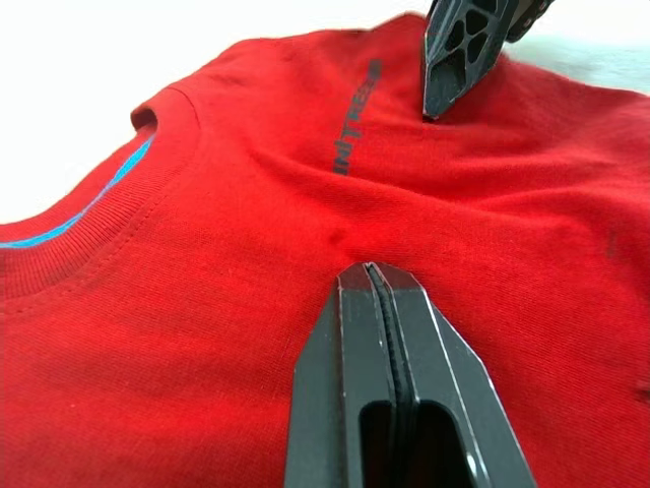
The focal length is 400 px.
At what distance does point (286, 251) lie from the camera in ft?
0.339

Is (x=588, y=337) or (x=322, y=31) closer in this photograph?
(x=588, y=337)

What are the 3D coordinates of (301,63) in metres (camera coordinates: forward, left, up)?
(0.172, 0.010, 0.078)

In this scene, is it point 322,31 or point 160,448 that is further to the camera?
point 322,31

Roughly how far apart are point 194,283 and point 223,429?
0.117ft

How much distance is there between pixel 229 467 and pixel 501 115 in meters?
0.136

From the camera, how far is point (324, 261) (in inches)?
4.03

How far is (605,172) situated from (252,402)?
4.61 inches

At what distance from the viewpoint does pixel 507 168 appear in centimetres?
12.1

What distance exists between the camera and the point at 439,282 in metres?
0.093

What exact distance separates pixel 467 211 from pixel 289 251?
0.049 meters

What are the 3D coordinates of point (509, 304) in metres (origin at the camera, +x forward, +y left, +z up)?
(0.089, -0.042, -0.014)

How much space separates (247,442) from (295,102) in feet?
0.402

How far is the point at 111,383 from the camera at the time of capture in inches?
3.16

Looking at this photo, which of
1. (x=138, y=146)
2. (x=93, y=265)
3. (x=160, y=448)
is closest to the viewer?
(x=160, y=448)

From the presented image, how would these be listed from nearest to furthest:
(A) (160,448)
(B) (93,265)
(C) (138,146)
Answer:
1. (A) (160,448)
2. (B) (93,265)
3. (C) (138,146)

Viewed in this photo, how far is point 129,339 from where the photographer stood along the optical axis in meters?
0.087

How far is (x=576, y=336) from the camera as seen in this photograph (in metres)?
0.085

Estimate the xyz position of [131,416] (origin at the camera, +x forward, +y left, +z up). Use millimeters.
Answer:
(76, 37, -33)

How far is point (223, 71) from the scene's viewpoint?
0.168m

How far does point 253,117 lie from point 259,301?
80 millimetres

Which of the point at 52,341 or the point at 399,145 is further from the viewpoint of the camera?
the point at 399,145

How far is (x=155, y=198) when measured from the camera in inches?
4.42
